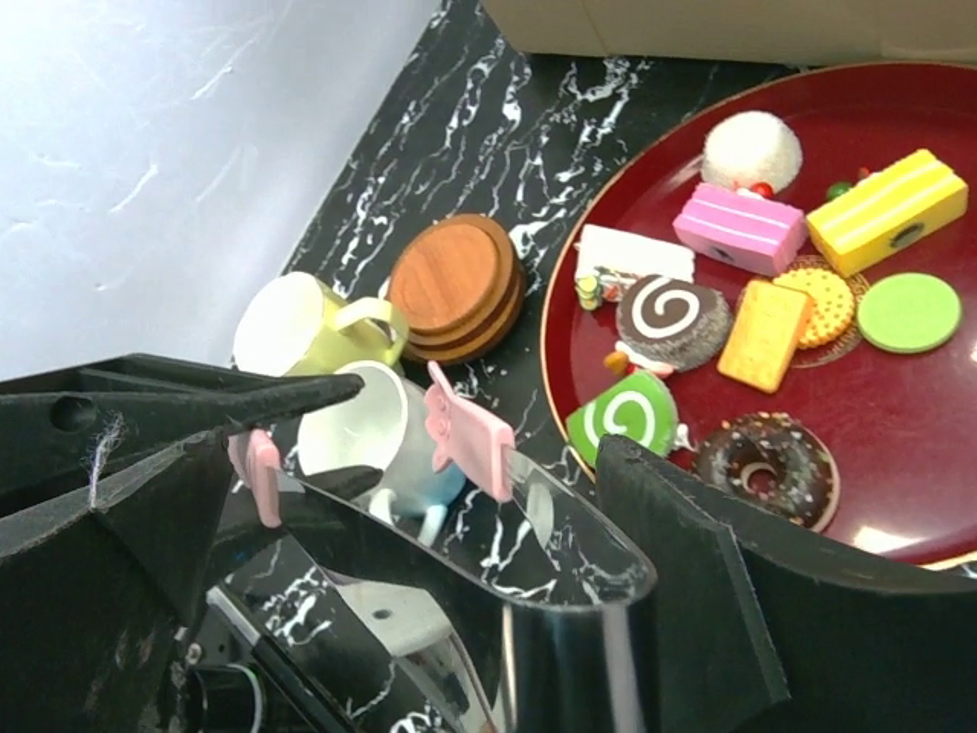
Once the picture is given a quarter turn to the right, is the chocolate donut at column 760, row 442 positioned higher or lower than the white mug at column 365, row 431?
(A) higher
(B) lower
Answer: (B) lower
If a finger tracing straight across the picture must touch the chocolate donut at column 760, row 442 before the white mug at column 365, row 431, does it start from the left or right?
(A) right
(B) left
Answer: (A) right
Because of the red plate at column 950, row 426, which side of the frame is the risky lane, left or right?
(A) left
(B) right
Answer: (B) right
